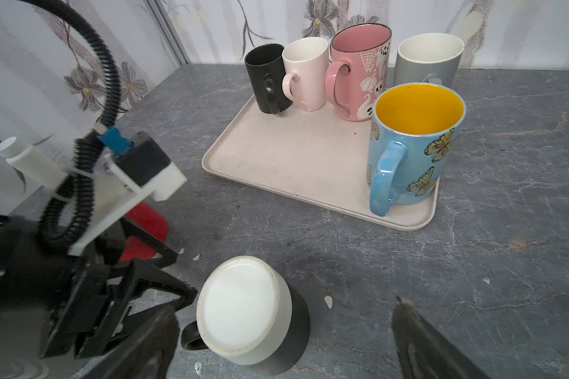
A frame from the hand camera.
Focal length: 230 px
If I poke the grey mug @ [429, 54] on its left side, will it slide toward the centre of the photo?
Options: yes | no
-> no
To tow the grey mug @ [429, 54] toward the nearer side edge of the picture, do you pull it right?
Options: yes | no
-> yes
